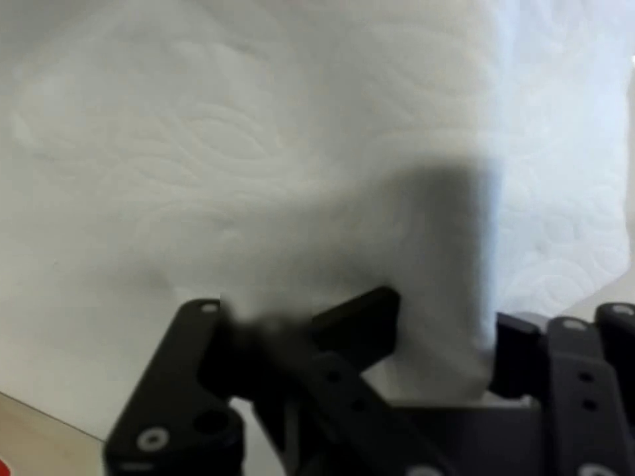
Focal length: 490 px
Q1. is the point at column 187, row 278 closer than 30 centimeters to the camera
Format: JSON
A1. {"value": true}

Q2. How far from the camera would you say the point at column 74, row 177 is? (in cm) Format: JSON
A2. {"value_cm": 15.2}

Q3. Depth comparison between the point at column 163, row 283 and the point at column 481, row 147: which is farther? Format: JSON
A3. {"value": "point at column 163, row 283"}

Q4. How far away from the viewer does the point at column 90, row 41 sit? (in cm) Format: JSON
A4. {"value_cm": 13.5}

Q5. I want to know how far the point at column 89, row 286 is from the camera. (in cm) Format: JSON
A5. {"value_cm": 17.3}

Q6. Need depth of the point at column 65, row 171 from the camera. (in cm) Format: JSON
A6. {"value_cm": 15.1}

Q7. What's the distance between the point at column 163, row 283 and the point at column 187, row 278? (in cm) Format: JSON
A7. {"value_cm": 1.1}

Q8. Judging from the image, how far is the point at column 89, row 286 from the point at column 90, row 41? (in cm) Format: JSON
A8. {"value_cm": 8.4}

